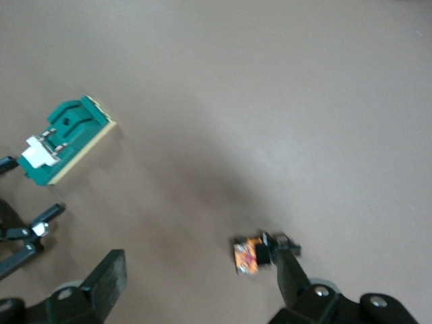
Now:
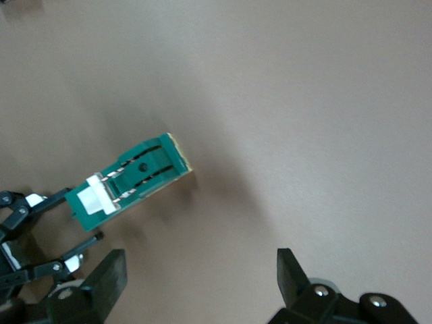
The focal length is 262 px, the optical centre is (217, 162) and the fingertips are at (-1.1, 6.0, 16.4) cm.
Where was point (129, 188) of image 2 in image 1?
[62, 142]
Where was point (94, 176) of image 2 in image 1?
[32, 137]
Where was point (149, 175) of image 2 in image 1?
[71, 126]
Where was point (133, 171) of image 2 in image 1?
[60, 127]
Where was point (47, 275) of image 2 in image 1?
[17, 237]
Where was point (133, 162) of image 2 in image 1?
[59, 119]
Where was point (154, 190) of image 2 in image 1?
[83, 141]
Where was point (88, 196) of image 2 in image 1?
[31, 154]
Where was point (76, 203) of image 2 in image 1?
[25, 163]
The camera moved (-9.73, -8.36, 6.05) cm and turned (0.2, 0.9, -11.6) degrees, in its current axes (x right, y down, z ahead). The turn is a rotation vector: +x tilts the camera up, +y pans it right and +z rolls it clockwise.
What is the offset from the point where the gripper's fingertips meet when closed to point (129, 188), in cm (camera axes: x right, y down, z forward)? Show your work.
Same point in image 1: (62, 142)
Lens distortion: small
Corrected for the turn = (62, 142) rotated by (-0.2, -0.9, 11.6) degrees = (64, 111)
Shift in y = 111 - 188 = -77 px
Pixels from centre = 111 - 162 = -51 px
Depth = (focal length * move down - pixels from centre * move ahead) / shift = (262 * (-8.36) - (-51) * 6.05) / (-77) = (-2190.32 - (-308.55)) / (-77) = -1881.77 / (-77) = 24.4 cm
Right of the camera = (x - centre x) * depth / focal length = (129 - 217) * 24.4 / 262 = -8.2 cm
Down from the camera = (y - centre y) * depth / focal length = (188 - 162) * 24.4 / 262 = 2.4 cm
Offset = (right, down, depth) - fingertips = (-8.2, 2.4, 24.4) - (-1.1, 6.0, 16.4) = (-7.1, -3.6, 8.0) cm
Between the fingers? no
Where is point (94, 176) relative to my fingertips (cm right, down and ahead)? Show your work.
Same point in image 1: (32, 137)
Lens distortion: small
Corrected for the turn = (32, 137) rotated by (-0.2, -0.9, 11.6) degrees = (35, 100)
Shift in y = 100 - 176 = -76 px
Pixels from centre = 100 - 162 = -62 px
Depth = (focal length * move down - pixels from centre * move ahead) / shift = (262 * (-8.36) - (-62) * 6.05) / (-76) = (-2190.32 - (-375.1)) / (-76) = -1815.22 / (-76) = 23.9 cm
Right of the camera = (x - centre x) * depth / focal length = (94 - 217) * 23.9 / 262 = -11.2 cm
Down from the camera = (y - centre y) * depth / focal length = (176 - 162) * 23.9 / 262 = 1.3 cm
Offset = (right, down, depth) - fingertips = (-11.2, 1.3, 23.9) - (-1.1, 6.0, 16.4) = (-10.1, -4.7, 7.5) cm
Between the fingers? no
